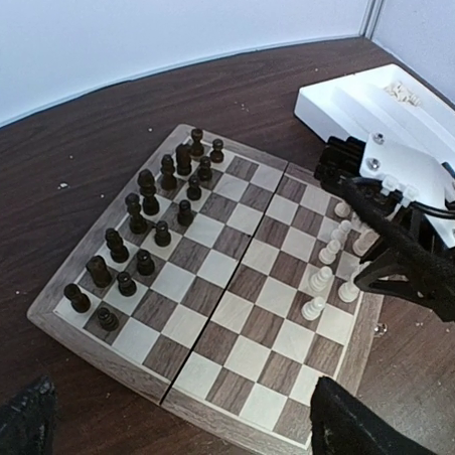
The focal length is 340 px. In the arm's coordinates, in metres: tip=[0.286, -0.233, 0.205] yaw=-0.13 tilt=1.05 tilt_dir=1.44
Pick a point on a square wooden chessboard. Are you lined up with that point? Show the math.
Square wooden chessboard: pixel (213, 339)
Where the gripper would land if lowered vertically: (185, 421)
Gap right in the picture ≈ 0.023 m
Gap up in the picture ≈ 0.068 m
Picture right, in the arm's axes = (cos(yaw), sin(yaw)) = (cos(-0.13), sin(-0.13)) = (0.992, -0.130)
Picture up, in the arm's axes = (-sin(yaw), cos(yaw)) = (0.130, 0.992)
Move = gap right · picture right + gap up · picture up = 0.023 · (0.992, -0.130) + 0.068 · (0.130, 0.992) = (0.032, 0.064) m
Goal = tip + move = (0.286, -0.233) + (0.032, 0.064) = (0.318, -0.169) m
Distance to move = √(0.032² + 0.064²) = 0.072 m
Lined up (within 0.02 m)? 0.072 ≥ 0.02, so no
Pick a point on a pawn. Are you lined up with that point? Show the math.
Pawn: pixel (126, 284)
Where the gripper would land if lowered vertically: (185, 421)
Gap right in the picture ≈ -0.048 m
Gap up in the picture ≈ 0.109 m
Picture right, in the arm's axes = (cos(yaw), sin(yaw)) = (cos(-0.13), sin(-0.13)) = (0.992, -0.130)
Picture up, in the arm's axes = (-sin(yaw), cos(yaw)) = (0.130, 0.992)
Move = gap right · picture right + gap up · picture up = -0.048 · (0.992, -0.130) + 0.109 · (0.130, 0.992) = (-0.033, 0.114) m
Goal = tip + move = (0.286, -0.233) + (-0.033, 0.114) = (0.253, -0.119) m
Distance to move = √((-0.033)² + 0.114²) = 0.119 m
Lined up (within 0.02 m)? 0.119 ≥ 0.02, so no
